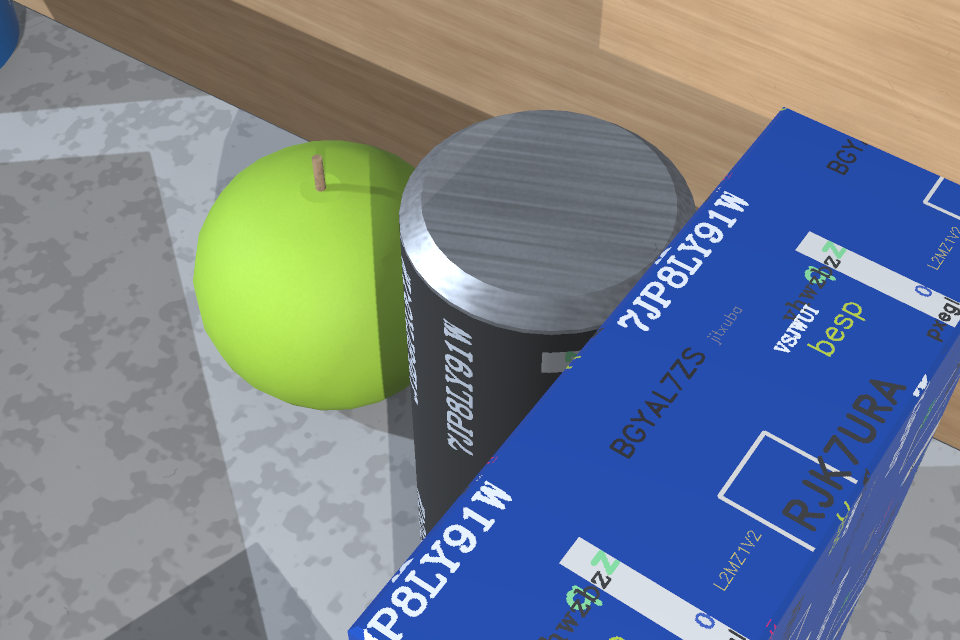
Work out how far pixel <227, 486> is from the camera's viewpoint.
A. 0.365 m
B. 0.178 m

A

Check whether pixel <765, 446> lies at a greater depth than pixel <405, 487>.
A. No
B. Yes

A

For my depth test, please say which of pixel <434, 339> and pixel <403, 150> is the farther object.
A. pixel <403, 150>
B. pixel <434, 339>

A

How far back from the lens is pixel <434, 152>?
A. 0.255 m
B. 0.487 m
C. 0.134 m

A

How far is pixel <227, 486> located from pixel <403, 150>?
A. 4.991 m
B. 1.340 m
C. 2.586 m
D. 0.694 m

D

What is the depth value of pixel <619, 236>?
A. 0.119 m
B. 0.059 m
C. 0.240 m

C

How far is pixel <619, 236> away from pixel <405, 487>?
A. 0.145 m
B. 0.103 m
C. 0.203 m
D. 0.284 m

A

